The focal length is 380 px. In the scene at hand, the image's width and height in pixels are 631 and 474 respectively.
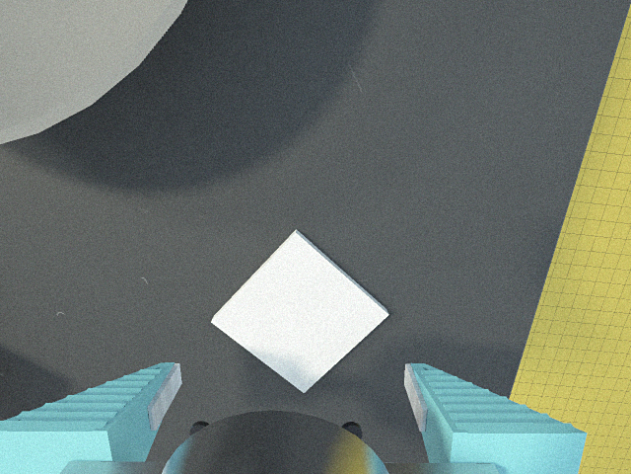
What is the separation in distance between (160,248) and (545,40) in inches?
6.65

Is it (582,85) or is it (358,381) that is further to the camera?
(358,381)

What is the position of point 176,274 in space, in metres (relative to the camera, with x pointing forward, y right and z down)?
(0.161, -0.059, 0.016)

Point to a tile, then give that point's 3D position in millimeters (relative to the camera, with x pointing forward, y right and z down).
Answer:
(300, 313), at (162, -7, 33)

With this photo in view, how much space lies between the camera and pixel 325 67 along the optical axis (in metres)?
0.139

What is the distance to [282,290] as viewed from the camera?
0.159 meters

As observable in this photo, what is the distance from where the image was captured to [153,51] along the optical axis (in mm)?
136

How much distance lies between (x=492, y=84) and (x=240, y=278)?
0.126 m

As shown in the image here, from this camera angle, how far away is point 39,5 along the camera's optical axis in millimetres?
127

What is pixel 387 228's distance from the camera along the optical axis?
157mm

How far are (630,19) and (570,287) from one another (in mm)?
710

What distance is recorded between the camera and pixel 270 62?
0.138m

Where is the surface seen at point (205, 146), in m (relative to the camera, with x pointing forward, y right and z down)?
(0.146, -0.043, -0.035)

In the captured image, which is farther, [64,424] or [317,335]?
[317,335]

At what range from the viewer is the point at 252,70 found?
139mm

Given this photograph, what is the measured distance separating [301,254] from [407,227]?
1.80 inches

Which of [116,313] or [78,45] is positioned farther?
[116,313]

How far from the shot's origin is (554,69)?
5.55 inches
